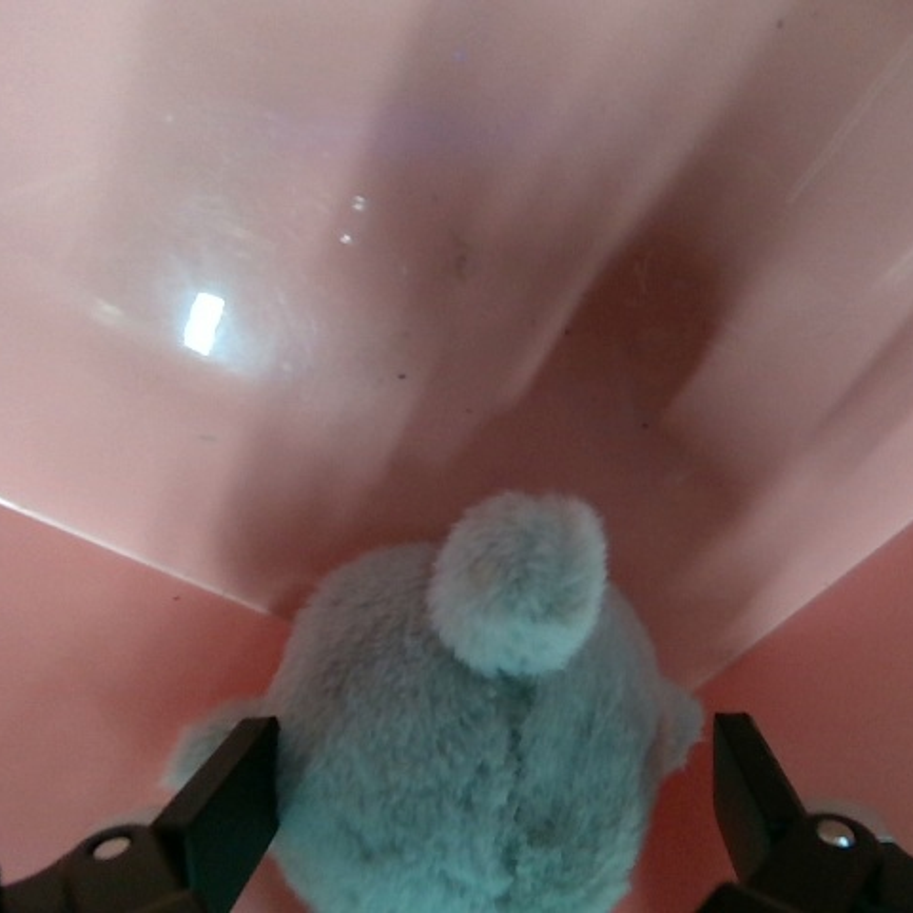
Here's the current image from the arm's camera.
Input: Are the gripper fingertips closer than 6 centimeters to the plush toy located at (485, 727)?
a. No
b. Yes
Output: b
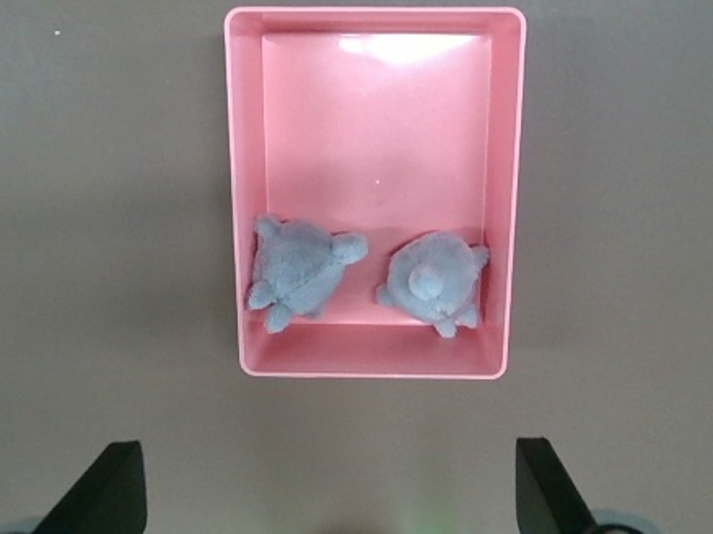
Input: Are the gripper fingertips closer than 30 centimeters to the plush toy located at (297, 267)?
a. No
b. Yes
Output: a
